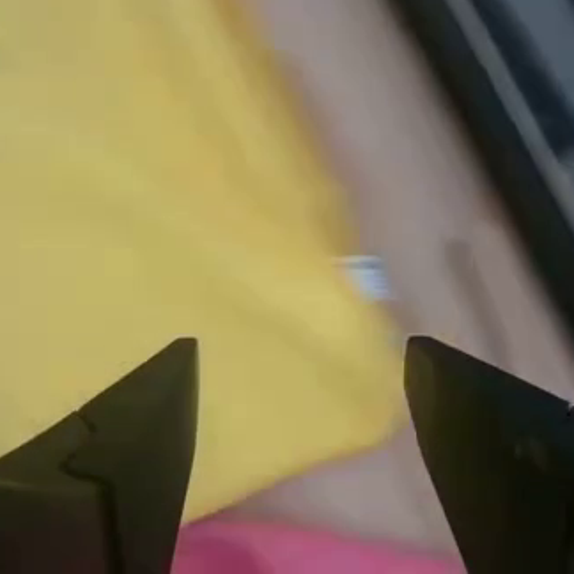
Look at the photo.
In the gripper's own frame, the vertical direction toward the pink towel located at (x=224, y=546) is down.
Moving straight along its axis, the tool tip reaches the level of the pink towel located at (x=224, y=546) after 6.3 cm.
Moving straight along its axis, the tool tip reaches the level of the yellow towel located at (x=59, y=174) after 13.3 cm.
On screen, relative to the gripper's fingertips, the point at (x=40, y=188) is higher.
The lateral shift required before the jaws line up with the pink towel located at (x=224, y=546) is 2.0 cm to the left.
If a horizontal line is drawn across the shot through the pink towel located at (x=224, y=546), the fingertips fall above it.
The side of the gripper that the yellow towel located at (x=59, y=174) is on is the left.
